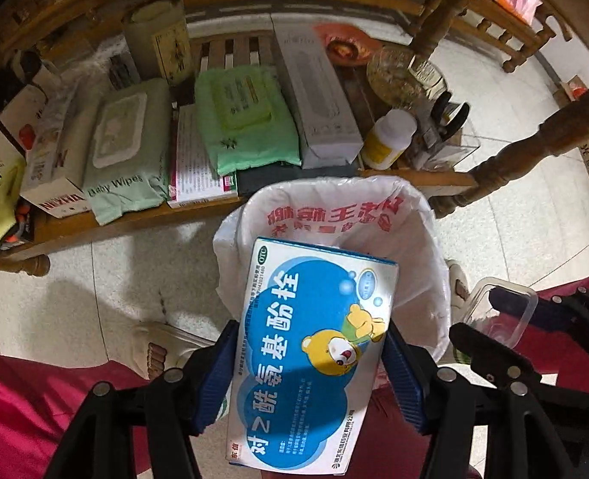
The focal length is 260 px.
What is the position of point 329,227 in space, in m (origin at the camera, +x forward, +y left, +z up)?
(0.346, -0.046, 0.015)

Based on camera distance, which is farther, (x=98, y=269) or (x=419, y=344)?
(x=98, y=269)

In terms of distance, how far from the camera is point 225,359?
0.298 ft

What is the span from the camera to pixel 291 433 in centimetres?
8.9

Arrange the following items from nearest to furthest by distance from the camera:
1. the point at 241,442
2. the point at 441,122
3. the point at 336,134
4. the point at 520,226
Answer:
the point at 241,442 < the point at 336,134 < the point at 441,122 < the point at 520,226

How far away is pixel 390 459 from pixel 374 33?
110.3cm

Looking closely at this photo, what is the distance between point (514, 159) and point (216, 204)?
1.413 ft

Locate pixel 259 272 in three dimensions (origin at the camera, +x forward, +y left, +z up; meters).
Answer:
(0.101, 0.014, -0.013)

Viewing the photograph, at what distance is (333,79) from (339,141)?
10.1 centimetres

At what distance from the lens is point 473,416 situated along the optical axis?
4.7 cm

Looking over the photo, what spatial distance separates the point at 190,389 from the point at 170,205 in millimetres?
258

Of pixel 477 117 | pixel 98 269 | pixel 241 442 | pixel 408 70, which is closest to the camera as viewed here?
pixel 241 442

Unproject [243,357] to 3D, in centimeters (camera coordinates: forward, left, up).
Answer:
(9.6, 2.1, -4.7)

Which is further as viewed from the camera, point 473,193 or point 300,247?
point 473,193

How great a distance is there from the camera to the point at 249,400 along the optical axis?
93mm

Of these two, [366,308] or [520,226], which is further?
[520,226]

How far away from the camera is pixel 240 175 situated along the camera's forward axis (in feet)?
0.978

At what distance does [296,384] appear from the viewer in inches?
3.69

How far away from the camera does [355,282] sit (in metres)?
0.100

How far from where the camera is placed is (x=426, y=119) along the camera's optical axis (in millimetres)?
282

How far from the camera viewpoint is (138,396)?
0.065 m

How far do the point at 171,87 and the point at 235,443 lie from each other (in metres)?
0.393

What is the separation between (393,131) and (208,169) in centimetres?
21.7
